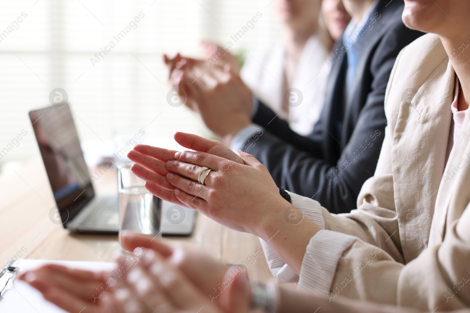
(1) Looking at the picture, what's the actual width of the glass of water seen at 137,204?
Solution: Around 6.3 cm across.
(2) I'm about to grab the striped sleeve cuff seen at 270,253. How wide is it?
Solution: I'd put it at 12.7 cm.
(3) Determine the length of the glass of water seen at 137,204.
Solution: Somewhere around 11.9 cm.
(4) length the laptop seen at 80,181 please
Solution: Roughly 35.2 cm.
(5) Nearer to camera: the striped sleeve cuff seen at 270,253, or the laptop seen at 80,181?
Solution: The striped sleeve cuff is closer.
